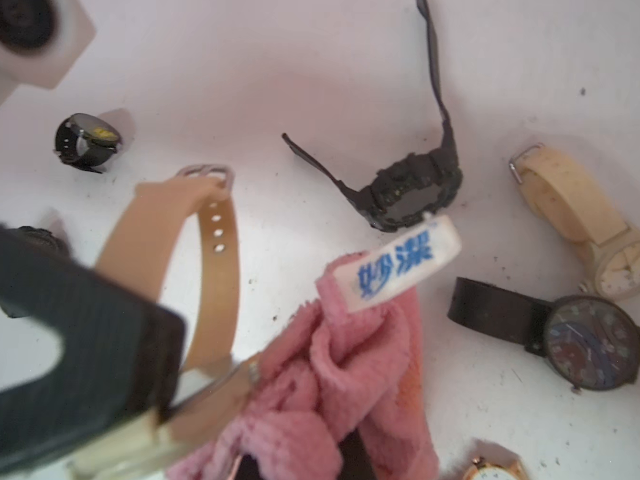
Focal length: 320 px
line length the small black round watch at column 86, row 143 to the pink terry cloth at column 341, row 366:
31.4 centimeters.
grip width for the small black round watch at column 86, row 143:
5.7 centimeters.
the pink terry cloth range from camera:
7.8 centimeters.
